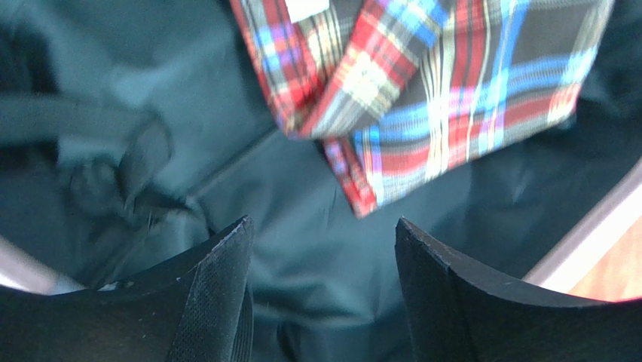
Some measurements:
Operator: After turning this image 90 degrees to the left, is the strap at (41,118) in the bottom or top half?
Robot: bottom
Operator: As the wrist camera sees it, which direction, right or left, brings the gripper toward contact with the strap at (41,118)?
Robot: left
